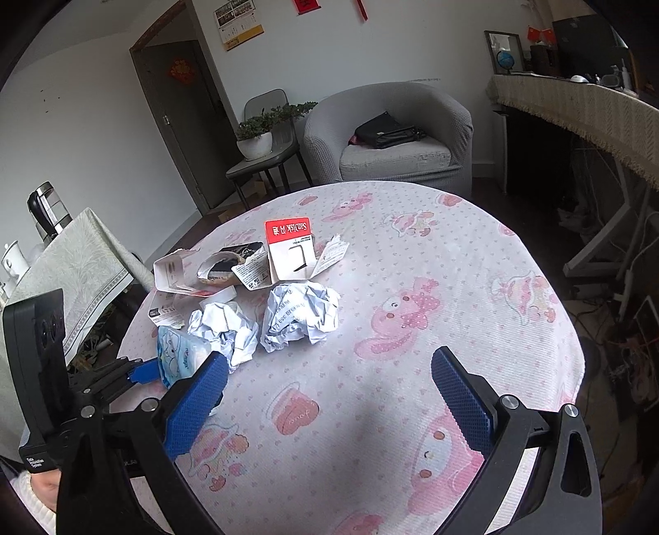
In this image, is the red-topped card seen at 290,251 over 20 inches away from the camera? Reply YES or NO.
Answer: NO
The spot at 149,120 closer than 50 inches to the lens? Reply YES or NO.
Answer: NO
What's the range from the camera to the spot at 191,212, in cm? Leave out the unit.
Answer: 223.1
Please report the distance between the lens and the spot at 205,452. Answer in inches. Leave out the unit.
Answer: 5.3
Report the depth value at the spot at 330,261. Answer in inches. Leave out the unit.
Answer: 9.8
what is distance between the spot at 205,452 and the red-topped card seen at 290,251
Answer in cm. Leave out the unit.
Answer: 18.0
